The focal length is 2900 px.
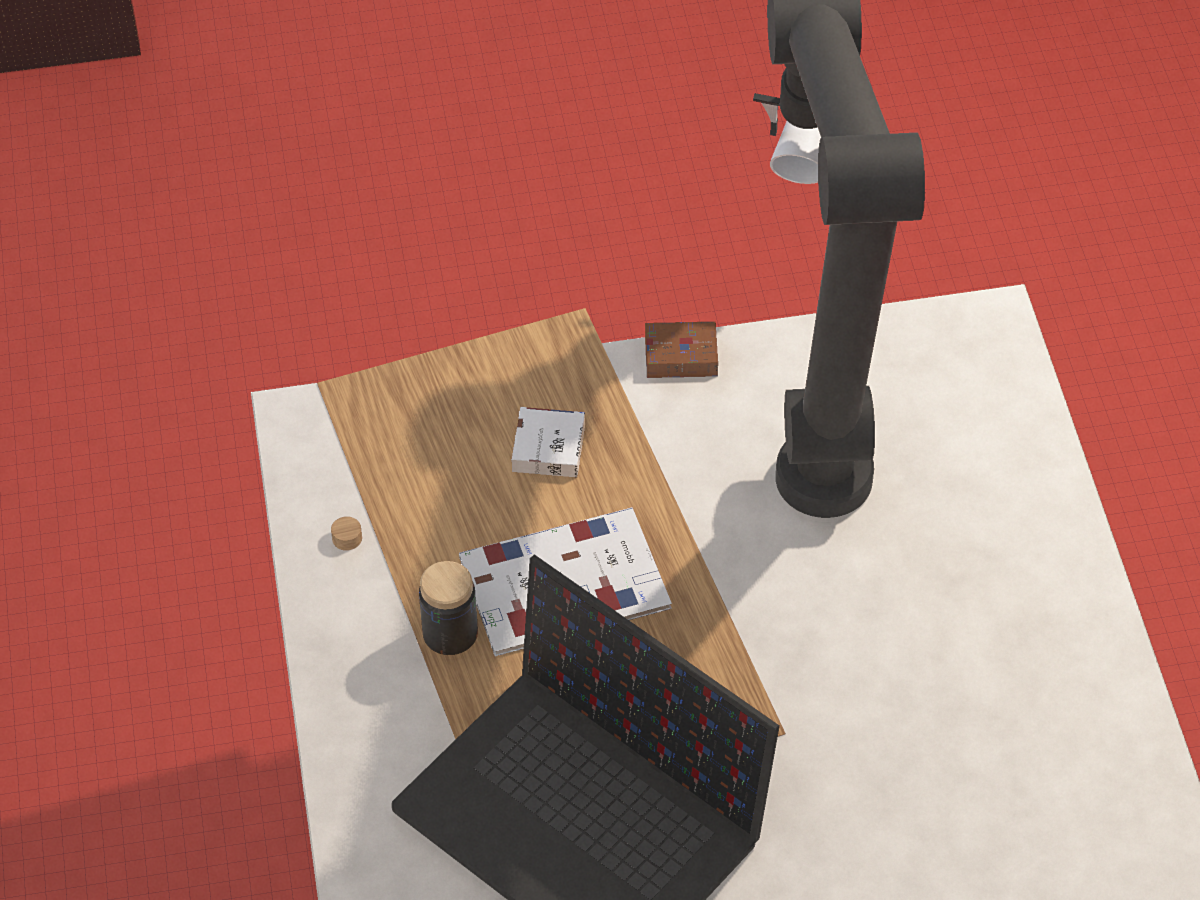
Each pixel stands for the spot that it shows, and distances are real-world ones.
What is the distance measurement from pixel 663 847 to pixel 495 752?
227 mm

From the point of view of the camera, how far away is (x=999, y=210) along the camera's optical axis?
191.15 inches

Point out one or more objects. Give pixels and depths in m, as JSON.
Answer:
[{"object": "laptop", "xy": [598, 766], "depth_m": 3.300}, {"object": "cylinder", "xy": [346, 533], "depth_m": 3.494}]

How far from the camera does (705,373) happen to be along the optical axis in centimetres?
366.0

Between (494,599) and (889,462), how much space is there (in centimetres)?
52.8

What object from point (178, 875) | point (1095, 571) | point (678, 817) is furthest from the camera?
point (178, 875)

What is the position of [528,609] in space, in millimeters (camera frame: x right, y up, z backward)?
(-81, -181, -3285)

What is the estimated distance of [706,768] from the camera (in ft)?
10.56

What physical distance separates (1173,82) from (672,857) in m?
2.30

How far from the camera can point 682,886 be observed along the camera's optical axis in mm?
3206

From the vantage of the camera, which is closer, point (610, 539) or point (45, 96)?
point (610, 539)

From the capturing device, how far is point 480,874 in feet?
10.55

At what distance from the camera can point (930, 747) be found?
3.33m

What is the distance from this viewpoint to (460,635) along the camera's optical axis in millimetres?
3374

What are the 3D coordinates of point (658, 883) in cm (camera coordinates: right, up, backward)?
(6.5, -48.0, -320.7)

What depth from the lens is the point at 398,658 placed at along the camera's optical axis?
340.8cm

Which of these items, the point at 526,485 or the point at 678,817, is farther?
the point at 526,485

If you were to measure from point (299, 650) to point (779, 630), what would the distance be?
1.861 feet
